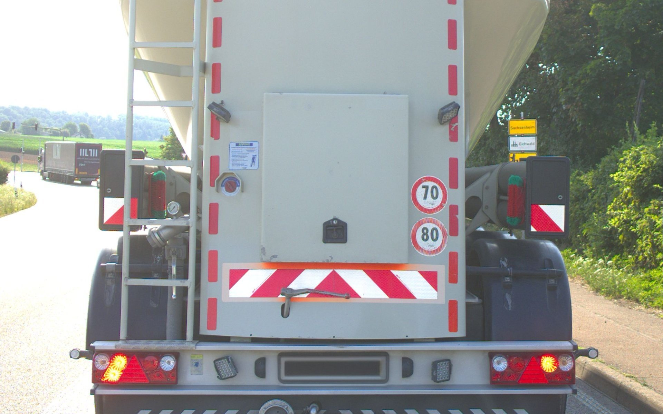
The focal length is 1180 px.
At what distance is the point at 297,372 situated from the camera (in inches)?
231

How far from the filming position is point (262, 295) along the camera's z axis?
5.84 meters

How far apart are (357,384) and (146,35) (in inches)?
91.2

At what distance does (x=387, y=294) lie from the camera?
19.2 ft

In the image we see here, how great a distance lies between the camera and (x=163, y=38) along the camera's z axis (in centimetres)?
667

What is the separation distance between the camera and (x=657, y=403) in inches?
310

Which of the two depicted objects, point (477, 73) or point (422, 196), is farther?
point (477, 73)

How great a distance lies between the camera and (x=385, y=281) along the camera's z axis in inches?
231

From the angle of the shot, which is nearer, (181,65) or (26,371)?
(181,65)

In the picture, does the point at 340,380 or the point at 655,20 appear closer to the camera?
the point at 340,380

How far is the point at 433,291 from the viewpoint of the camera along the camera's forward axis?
5.87m

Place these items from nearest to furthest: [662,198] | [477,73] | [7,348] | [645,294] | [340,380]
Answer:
[340,380] → [477,73] → [7,348] → [645,294] → [662,198]

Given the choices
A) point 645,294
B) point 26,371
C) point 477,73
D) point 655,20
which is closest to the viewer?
point 477,73

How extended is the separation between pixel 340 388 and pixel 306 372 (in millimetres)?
190

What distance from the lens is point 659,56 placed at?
2756cm

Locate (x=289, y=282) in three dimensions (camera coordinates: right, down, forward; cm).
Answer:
(-20, 39, 584)

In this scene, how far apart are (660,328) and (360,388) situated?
7222 mm

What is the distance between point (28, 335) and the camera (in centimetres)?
1180

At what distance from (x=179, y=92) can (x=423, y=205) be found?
6.15 feet

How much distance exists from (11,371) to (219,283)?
4304mm

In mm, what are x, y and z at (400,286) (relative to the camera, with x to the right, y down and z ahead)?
(353, 411, 5836)

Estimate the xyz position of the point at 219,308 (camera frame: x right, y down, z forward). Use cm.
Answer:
(-55, 53, 593)

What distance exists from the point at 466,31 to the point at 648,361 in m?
4.76
